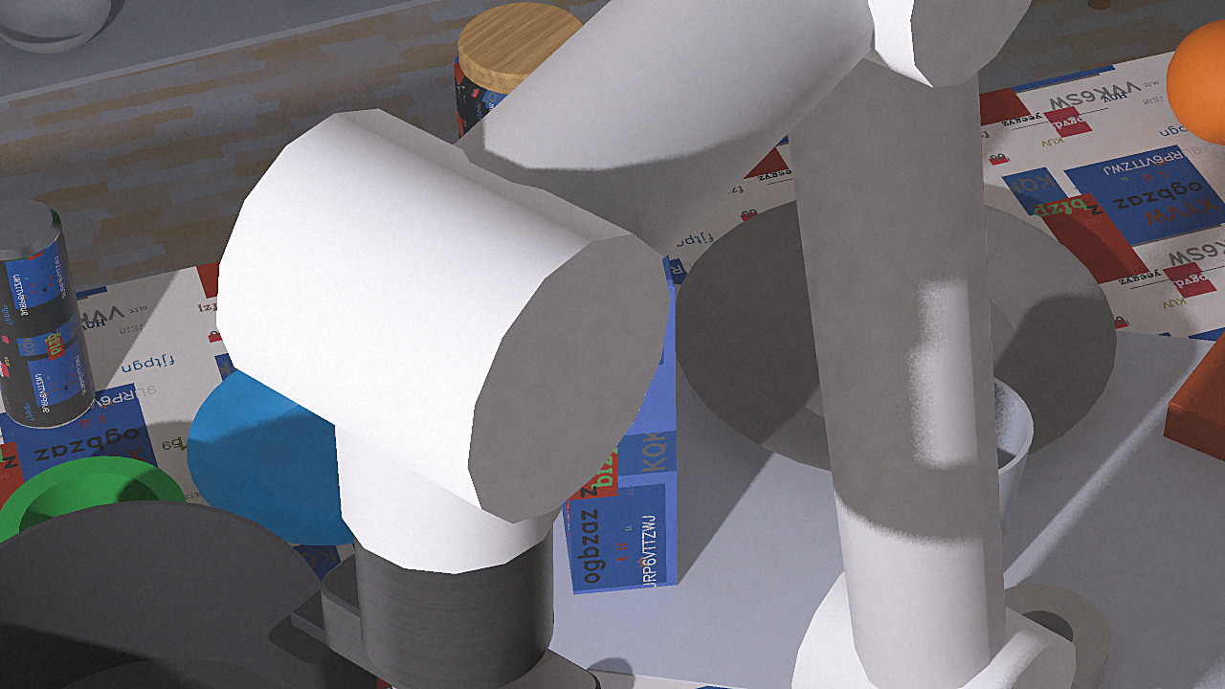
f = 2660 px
Compute the depth of point (1012, 451) in camera coordinates. Give it in m. -> Relative to the camera, point (1012, 451) sits at a depth of 1.39 m.
what is distance between point (915, 623) and the can located at (39, 321)
Give it in m. -> Going straight from point (915, 623) to the can located at (39, 321) covers 0.60 m.
Given the can located at (39, 321) and point (915, 623), return the one closer to the camera. -> Checking the can located at (39, 321) against point (915, 623), the one with less depth is point (915, 623).
